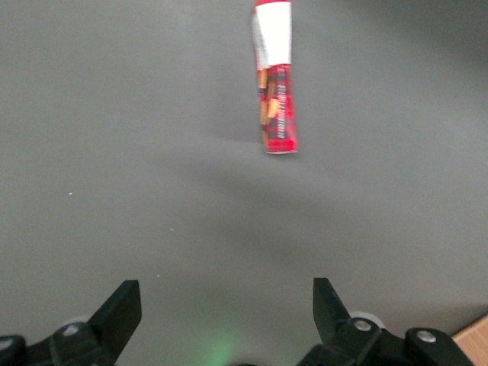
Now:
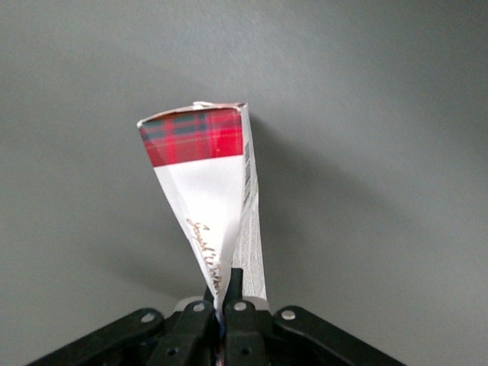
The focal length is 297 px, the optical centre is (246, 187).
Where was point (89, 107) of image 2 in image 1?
[170, 37]
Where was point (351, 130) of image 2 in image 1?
[312, 23]
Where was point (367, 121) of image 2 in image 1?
[319, 17]
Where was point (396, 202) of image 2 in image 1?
[343, 60]
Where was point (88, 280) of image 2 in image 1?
[177, 148]
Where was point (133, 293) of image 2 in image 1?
[204, 151]
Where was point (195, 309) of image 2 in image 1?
on the gripper
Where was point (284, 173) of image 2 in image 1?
hidden
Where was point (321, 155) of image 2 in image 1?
[299, 40]
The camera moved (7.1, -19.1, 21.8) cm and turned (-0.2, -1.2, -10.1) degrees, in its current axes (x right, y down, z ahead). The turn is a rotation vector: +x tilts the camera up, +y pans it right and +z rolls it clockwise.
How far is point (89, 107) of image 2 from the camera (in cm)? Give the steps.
Match in image 1: (170, 37)
Lens distortion: small
With the camera's turn undone = (170, 37) rotated by (0.2, 1.2, 10.1) degrees = (204, 26)
Parallax in x = 204 − 89 = 115 px
Pixels from centre = 204 − 246 = -42 px
Depth = (focal length × move right − pixels from centre × move ahead) / parallax = (297 × 7.1 − (-42) × 21.8) / 115 = (2108.7 − (-915.6)) / 115 = 3024.3 / 115 = 26.3 cm
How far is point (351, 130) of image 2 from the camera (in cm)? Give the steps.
Match in image 1: (312, 23)
Lens distortion: small
With the camera's turn undone = (312, 23) rotated by (0.2, 1.2, 10.1) degrees = (347, 35)
Parallax in y = 35 − 130 = -95 px
Pixels from centre = 35 − 187 = -152 px
Depth = (focal length × move down − pixels from centre × move ahead) / parallax = (297 × (-19.1) − (-152) × 21.8) / (-95) = (-5672.7 − (-3313.6)) / (-95) = -2359.1 / (-95) = 24.8 cm
